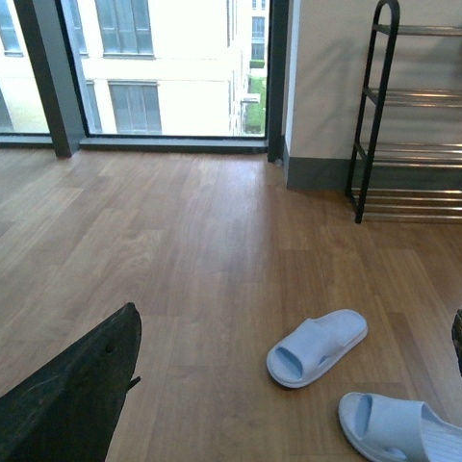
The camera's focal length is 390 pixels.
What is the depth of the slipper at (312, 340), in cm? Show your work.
Physical span ≈ 8.7 cm
Edges: (300, 325), (332, 365)
Span in the image = √((332 − 300)² + (365 − 325)²) = 51 px
Distance = focal length × physical span ÷ span in the image = 390 × 8.7 ÷ 51 = 66.5 cm
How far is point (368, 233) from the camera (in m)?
1.076
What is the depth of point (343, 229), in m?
1.097
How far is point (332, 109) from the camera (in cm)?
118.2
